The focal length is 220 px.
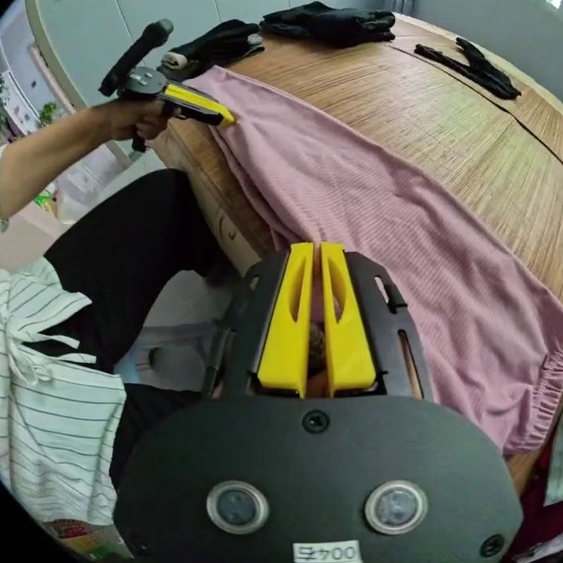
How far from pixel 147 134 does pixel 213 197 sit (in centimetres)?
15.0

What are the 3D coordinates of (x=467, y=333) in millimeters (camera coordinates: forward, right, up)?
(177, 196, -64)

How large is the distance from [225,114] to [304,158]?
157 millimetres

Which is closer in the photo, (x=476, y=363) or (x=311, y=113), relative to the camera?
(x=476, y=363)

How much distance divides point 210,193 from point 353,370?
0.317 metres

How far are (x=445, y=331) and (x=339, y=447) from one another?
21.2 cm

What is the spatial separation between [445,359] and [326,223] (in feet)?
0.657

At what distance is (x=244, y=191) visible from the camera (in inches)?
10.95

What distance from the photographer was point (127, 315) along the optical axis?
0.314 meters

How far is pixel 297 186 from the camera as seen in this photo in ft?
0.856

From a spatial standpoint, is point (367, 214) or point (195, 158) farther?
point (195, 158)

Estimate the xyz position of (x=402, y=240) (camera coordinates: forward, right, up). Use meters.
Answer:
(0.217, 0.135, 0.044)

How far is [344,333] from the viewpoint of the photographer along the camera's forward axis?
0.073 meters

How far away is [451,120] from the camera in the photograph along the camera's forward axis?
276 millimetres

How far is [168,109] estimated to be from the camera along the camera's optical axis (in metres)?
0.228

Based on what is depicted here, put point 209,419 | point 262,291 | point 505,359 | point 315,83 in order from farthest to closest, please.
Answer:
point 315,83
point 505,359
point 262,291
point 209,419

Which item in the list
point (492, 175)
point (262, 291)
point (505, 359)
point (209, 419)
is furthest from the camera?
point (492, 175)

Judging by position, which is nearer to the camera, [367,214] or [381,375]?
[381,375]

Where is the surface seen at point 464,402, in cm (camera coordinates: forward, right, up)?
(15.4, 17.7, -13.2)

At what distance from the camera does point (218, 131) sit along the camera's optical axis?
0.322m

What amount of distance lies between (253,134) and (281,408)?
1.193ft

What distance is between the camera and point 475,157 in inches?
9.63

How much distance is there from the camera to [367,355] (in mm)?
66
